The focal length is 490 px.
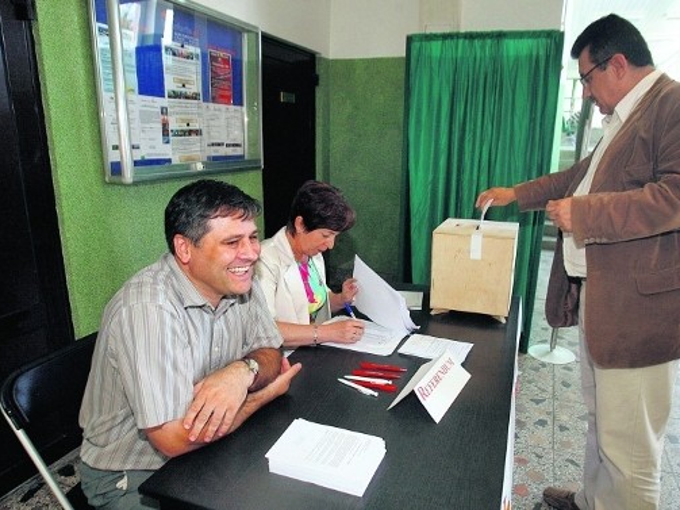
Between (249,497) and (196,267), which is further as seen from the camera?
(196,267)

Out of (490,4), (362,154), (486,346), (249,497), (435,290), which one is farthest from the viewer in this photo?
(362,154)

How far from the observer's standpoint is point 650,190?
117cm

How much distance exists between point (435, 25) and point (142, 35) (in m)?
1.95

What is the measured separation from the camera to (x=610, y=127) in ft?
4.80

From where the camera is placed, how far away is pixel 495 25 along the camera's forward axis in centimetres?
303

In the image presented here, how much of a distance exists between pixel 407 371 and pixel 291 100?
2.39 metres

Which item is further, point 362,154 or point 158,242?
point 362,154

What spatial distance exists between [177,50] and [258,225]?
3.69 feet

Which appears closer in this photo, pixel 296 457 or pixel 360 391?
pixel 296 457

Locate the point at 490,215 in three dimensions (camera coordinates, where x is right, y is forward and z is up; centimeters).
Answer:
(93, 298, 24)

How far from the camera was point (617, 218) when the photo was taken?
120cm

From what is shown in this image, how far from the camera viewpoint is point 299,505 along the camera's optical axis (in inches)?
33.5

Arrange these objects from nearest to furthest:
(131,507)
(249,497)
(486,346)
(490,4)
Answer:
(249,497), (131,507), (486,346), (490,4)

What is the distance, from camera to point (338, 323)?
1518 mm

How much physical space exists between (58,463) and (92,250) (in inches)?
34.6

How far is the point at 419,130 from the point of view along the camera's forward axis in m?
2.94

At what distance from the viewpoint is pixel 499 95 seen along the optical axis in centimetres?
277

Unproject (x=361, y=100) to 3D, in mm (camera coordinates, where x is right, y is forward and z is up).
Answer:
(159, 3510, 1115)

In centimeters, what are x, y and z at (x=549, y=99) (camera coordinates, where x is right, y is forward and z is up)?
(117, 267, 87)

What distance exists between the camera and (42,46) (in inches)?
65.2

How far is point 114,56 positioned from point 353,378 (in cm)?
145

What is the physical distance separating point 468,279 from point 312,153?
2105 mm
